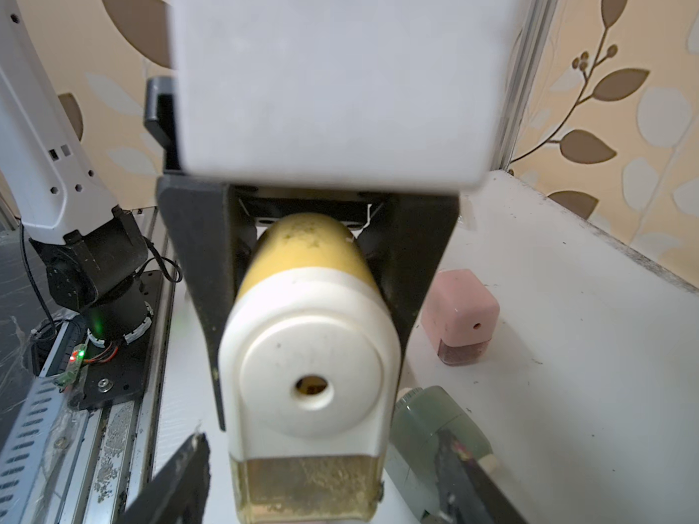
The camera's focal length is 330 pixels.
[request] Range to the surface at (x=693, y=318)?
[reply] About 0.454 meters
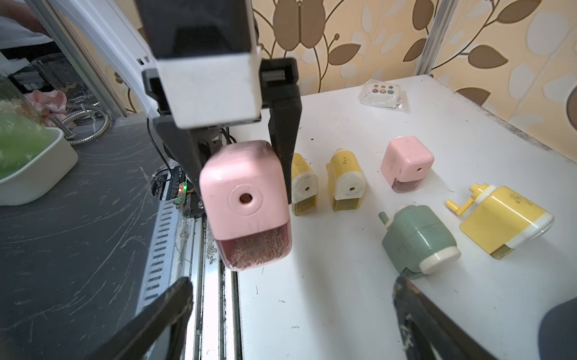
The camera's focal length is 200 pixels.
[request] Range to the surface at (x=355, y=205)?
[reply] About 0.358 meters
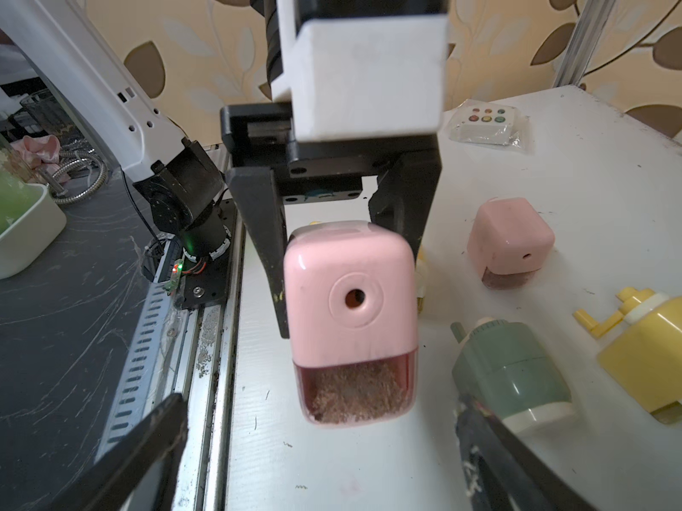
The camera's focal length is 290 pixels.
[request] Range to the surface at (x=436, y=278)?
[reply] About 0.370 meters
